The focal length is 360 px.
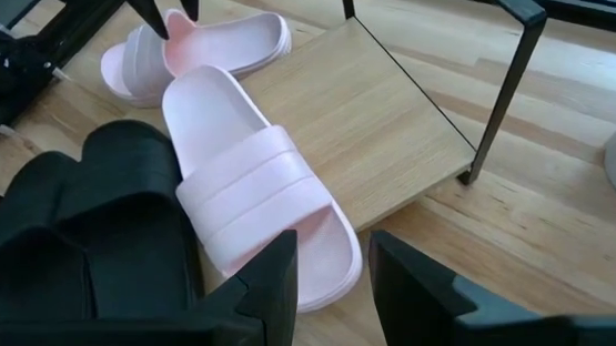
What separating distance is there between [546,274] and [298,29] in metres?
0.369

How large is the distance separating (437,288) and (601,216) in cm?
30.2

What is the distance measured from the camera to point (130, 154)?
29.6cm

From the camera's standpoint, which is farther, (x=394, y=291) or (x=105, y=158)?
(x=105, y=158)

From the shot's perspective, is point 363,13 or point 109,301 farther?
point 363,13

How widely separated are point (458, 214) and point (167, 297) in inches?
9.68

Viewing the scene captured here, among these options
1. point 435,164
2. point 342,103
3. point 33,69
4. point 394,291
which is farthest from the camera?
point 33,69

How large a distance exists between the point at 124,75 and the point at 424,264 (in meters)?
0.454

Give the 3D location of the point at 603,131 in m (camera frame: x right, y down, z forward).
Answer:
(0.258, -0.036, 0.315)

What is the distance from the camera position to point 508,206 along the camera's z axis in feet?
0.997

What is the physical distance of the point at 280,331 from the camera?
0.071 metres

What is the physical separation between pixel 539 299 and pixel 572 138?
147mm

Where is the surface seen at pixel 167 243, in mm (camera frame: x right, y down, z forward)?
(-111, 55, 278)

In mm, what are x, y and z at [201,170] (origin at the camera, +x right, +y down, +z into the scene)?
(-76, -2, 256)

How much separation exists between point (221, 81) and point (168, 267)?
0.566 feet

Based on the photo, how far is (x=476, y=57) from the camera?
1.229 feet

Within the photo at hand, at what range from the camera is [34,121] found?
49.7 cm

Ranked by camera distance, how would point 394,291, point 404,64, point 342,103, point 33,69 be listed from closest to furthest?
point 394,291, point 342,103, point 404,64, point 33,69

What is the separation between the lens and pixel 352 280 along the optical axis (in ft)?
0.771

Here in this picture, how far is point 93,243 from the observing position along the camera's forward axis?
0.289m

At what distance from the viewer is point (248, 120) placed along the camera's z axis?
311 millimetres

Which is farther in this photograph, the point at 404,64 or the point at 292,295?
the point at 404,64

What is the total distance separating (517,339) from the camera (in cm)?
4.4
